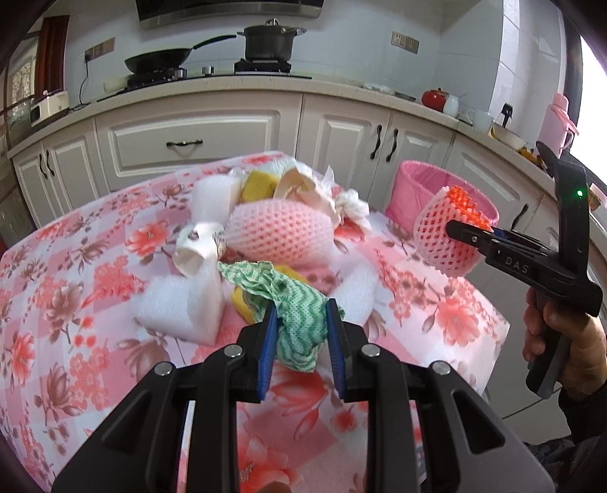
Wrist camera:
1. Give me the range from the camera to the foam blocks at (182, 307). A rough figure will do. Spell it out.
One hundred eighty-four millimetres
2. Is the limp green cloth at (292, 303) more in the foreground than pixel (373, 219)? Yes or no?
Yes
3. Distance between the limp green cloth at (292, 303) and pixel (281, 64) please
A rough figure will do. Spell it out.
Nine hundred three millimetres
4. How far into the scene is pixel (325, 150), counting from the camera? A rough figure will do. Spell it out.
Seven hundred twenty-four millimetres
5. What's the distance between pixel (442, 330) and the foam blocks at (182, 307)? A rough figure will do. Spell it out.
Two hundred eighty-two millimetres
